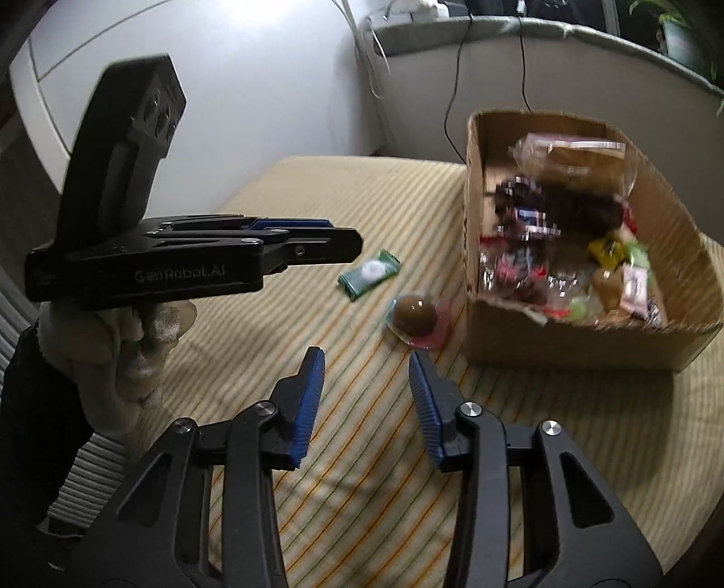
The distance between the lens and pixel [382, 405] is 0.147m.
The camera is separated from pixel [393, 201] by 0.268m.
Between pixel [418, 497] and pixel [397, 282], the one that comes first in depth is pixel [418, 497].
Taking depth into account, pixel [393, 201] and pixel [335, 509] are 0.259m apart.
Pixel [540, 439] is at a depth of 0.061m.
From the lens, pixel [539, 129] is about 0.225m away.
The estimated depth of pixel [335, 509] from the camera is 0.111m.
